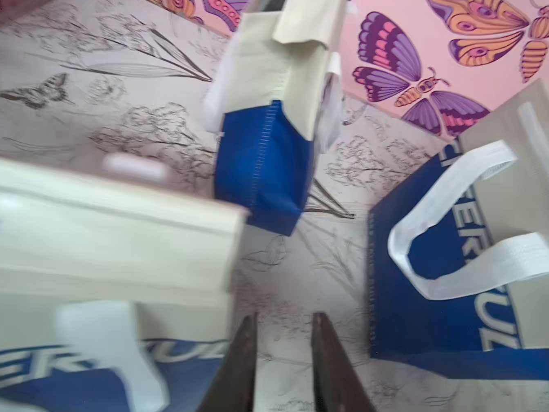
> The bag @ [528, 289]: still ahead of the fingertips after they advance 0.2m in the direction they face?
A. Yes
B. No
B. No
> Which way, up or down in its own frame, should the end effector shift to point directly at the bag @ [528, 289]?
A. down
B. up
A. down
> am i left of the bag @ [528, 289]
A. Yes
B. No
A. Yes
